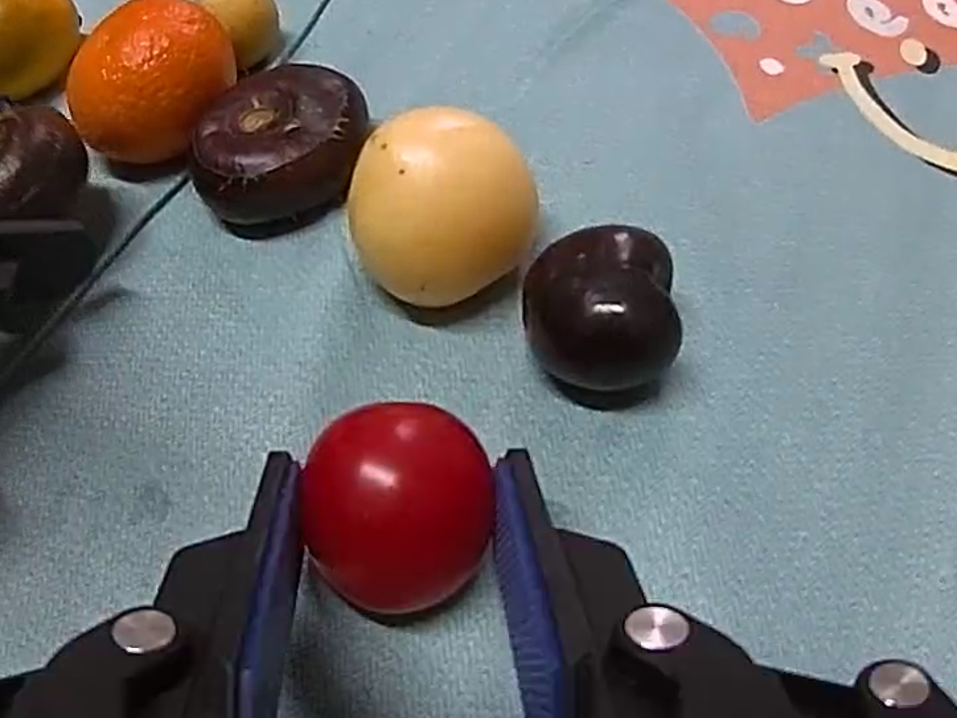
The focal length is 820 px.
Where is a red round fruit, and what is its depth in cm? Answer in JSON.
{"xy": [395, 496], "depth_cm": 10.7}
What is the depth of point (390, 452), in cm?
11.1
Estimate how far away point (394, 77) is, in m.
0.213
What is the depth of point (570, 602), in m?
0.082
